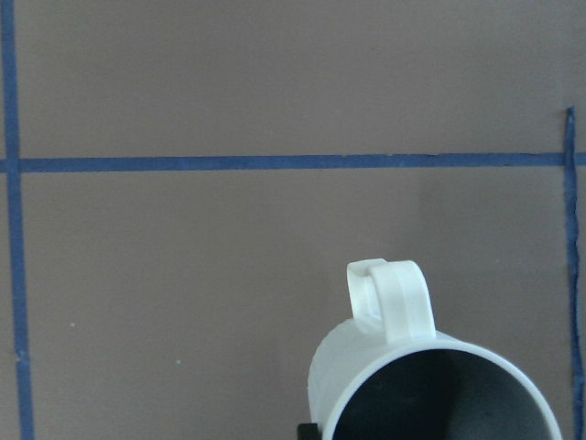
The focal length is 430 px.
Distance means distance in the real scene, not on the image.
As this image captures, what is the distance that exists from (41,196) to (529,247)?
1.109ft

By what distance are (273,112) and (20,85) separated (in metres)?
0.181

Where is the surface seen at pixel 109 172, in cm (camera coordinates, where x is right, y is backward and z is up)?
(-12.8, -29.6, 3.4)

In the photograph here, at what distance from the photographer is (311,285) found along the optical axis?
29.0cm

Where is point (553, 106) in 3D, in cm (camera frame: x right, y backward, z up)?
(18.4, -30.1, 8.2)

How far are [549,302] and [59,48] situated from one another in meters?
0.385

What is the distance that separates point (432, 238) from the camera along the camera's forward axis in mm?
292

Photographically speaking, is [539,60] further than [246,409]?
Yes

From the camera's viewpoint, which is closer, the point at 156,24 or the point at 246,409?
the point at 246,409

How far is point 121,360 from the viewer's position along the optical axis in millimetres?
285

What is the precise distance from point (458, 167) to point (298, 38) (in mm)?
146

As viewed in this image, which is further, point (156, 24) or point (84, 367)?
point (156, 24)

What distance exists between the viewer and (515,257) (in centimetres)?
29.2

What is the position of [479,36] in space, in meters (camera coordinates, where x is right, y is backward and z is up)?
(0.133, -0.305, 0.134)

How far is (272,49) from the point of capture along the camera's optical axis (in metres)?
0.304

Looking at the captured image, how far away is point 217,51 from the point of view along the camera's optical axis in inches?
11.94

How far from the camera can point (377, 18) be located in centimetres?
30.6

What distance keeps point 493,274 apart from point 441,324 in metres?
0.049

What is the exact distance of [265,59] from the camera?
0.994ft

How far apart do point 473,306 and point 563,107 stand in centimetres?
15.5

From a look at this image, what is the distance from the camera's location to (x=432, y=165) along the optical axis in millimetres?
297
